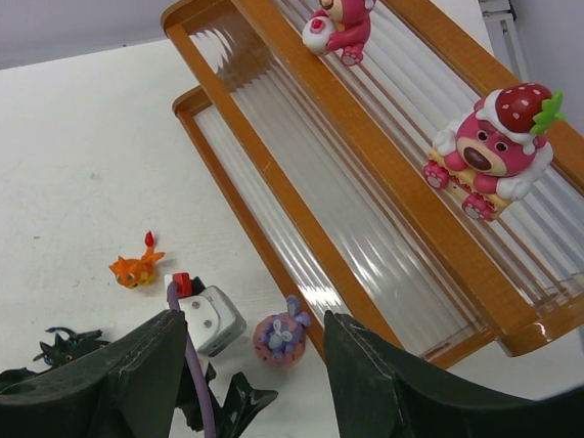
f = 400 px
the red strawberry located at (519, 102) is the destination; in depth from the camera, the small purple toy goes closer
Measured against the red strawberry located at (519, 102), the small purple toy falls to the left in the image.
Toward the red strawberry located at (519, 102), the small purple toy must move in the image in this vertical direction: up.
